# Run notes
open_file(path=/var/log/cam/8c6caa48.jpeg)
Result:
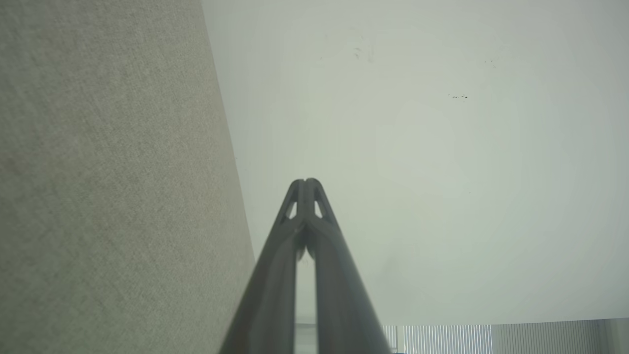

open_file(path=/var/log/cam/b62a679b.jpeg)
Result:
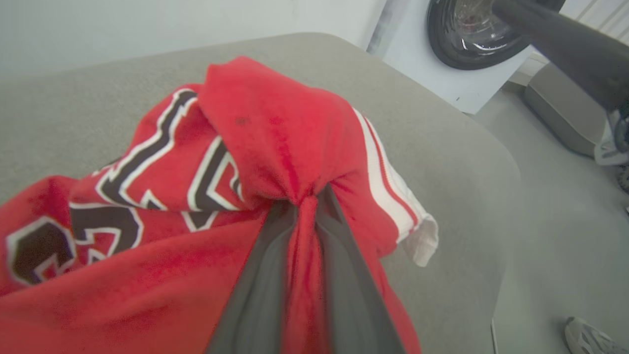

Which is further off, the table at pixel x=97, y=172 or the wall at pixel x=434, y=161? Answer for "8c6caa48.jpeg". the wall
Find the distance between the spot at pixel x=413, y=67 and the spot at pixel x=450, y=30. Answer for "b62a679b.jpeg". ~214 mm
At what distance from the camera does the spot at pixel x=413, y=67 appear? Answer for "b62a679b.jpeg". ~1009 mm
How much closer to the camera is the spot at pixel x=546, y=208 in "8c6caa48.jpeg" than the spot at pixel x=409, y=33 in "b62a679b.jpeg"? 216 mm
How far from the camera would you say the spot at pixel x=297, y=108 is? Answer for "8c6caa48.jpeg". ~582 mm
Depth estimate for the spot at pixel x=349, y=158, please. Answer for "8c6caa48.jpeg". ~664 mm
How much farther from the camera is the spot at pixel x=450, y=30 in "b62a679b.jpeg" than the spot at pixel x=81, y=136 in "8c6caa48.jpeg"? 666 mm
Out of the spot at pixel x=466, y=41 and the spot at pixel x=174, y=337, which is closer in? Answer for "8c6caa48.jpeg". the spot at pixel x=174, y=337
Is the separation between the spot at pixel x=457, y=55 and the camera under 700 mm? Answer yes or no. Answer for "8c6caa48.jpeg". yes
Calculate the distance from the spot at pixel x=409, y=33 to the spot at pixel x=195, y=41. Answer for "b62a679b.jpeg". ~777 mm
